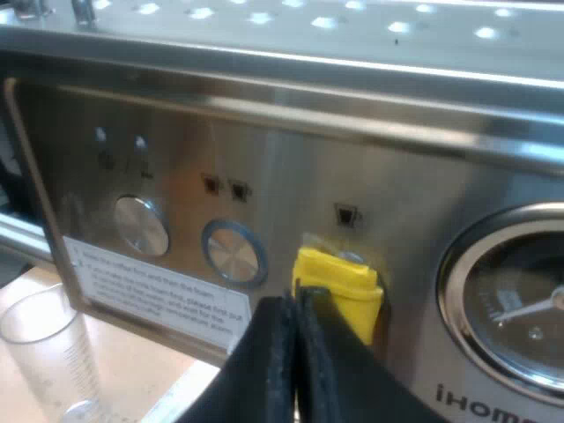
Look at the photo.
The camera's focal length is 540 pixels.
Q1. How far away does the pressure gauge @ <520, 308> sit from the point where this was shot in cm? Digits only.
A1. 10.9

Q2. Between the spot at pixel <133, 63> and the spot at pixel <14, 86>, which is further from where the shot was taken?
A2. spot at pixel <14, 86>

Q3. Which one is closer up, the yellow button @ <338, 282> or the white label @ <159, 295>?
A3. yellow button

